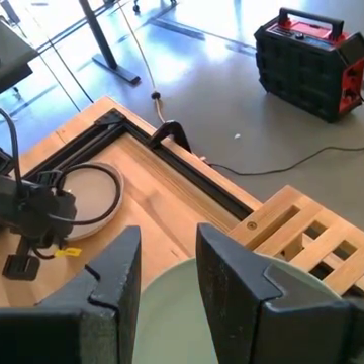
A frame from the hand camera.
(1) Alignment to the sage plate @ 173,316, two components please: lateral and vertical. (in metres)
Solution: 0.021 to the right and 0.148 down
(2) how much further does the gripper need to advance to be level with the sage plate @ 173,316
(in metres) Number only.
Solution: 0.125
